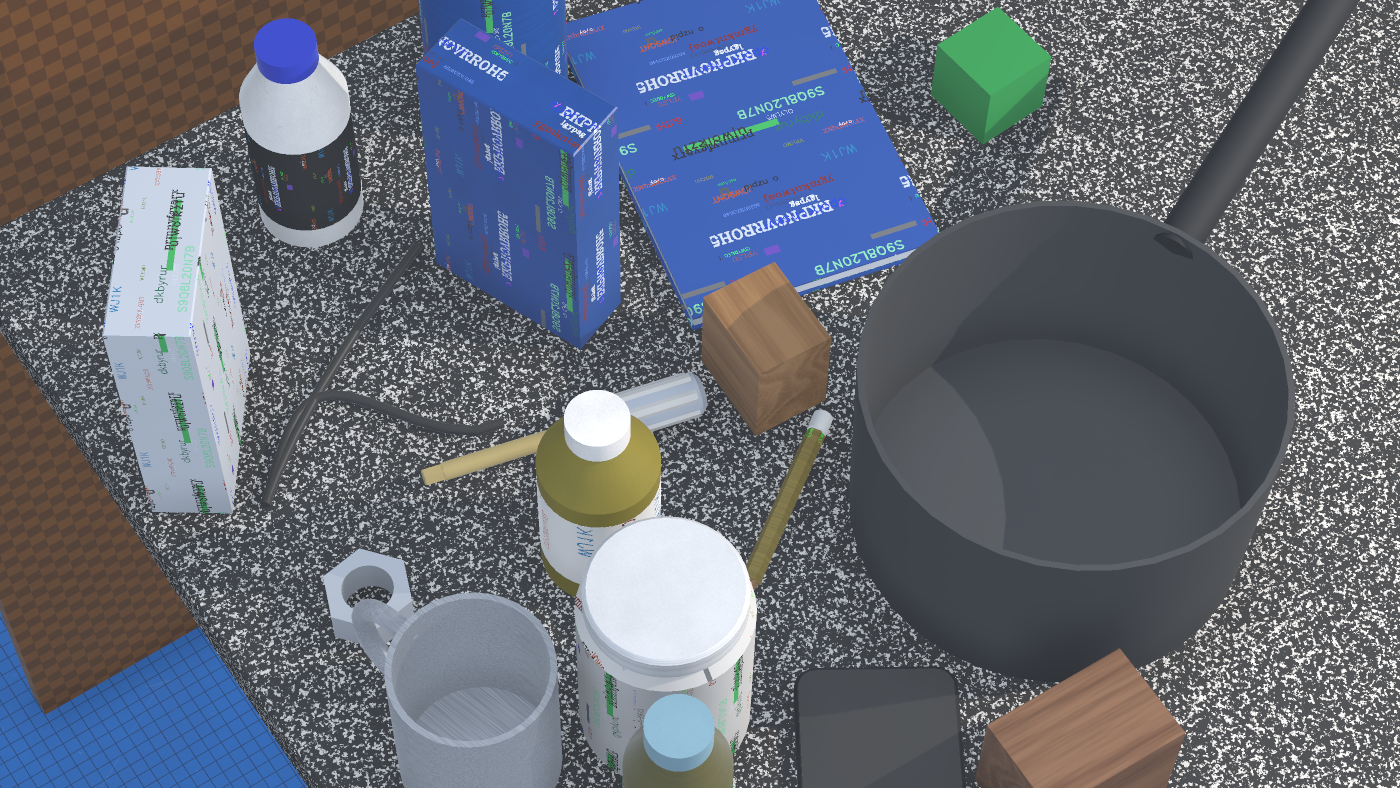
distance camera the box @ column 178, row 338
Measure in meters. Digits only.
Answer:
1.3
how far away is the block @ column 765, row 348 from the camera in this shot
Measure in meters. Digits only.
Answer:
1.4
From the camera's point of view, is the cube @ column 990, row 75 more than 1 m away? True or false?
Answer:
true
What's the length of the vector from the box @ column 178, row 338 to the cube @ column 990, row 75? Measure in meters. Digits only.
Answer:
0.5
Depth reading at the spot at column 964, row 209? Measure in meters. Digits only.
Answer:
1.5
